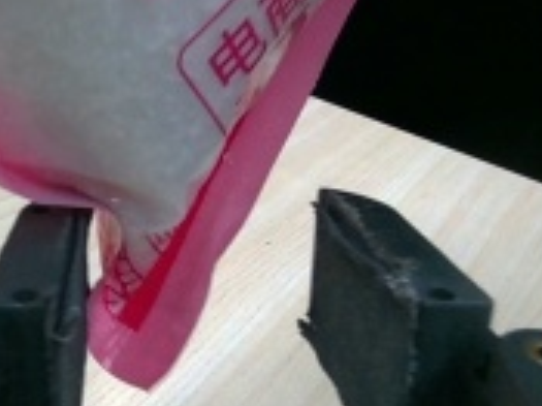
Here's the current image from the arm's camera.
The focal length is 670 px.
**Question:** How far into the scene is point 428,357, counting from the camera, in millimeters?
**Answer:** 79 millimeters.

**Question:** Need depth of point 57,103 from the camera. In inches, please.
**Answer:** 3.7 inches.

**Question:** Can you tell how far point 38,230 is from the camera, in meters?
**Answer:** 0.085 meters.

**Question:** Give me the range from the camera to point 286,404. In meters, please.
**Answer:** 0.188 meters.

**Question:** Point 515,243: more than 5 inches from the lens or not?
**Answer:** Yes.

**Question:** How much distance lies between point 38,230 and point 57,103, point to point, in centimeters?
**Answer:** 2.1 centimeters.

